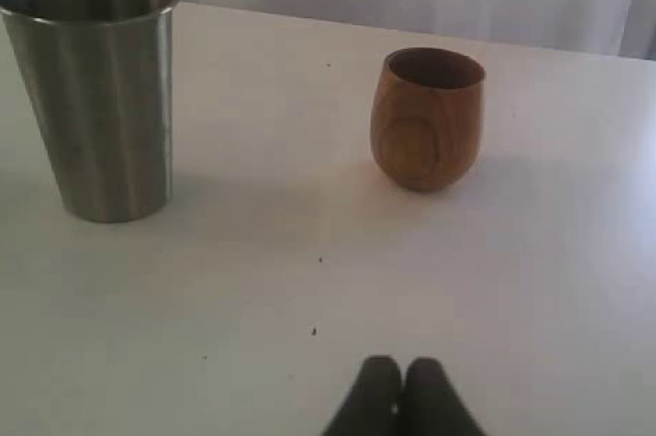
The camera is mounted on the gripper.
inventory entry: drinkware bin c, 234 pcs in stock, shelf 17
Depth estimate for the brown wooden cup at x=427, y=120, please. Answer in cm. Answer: 41.7 centimeters
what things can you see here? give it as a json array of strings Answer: ["metal tumbler", "wooden cup", "white tabletop", "dark gripper fingers", "pale curtain-like background"]
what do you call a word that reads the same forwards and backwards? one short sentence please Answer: it's called a palindrome.
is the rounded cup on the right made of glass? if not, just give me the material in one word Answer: wood
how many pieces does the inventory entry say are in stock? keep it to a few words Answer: 234 pcs
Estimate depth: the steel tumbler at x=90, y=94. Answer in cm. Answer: 33.6 centimeters
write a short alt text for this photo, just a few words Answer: metal tumbler and wooden cup on white table
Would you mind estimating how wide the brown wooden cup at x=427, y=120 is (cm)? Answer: 7.1 centimeters
